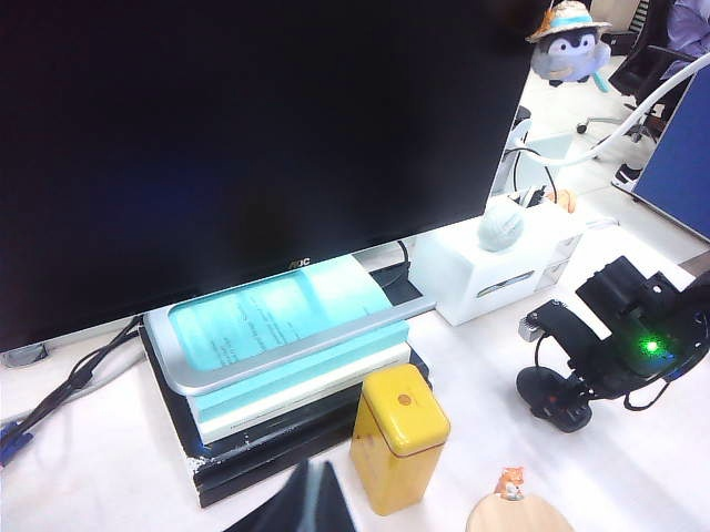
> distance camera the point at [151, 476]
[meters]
0.524 m
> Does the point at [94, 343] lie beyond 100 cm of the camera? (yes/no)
no
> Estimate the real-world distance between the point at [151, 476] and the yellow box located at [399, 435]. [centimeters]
27.4 cm
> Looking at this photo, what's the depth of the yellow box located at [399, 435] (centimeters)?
43.9 cm
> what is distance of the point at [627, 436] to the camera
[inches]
24.8 in
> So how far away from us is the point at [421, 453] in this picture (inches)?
17.8 in
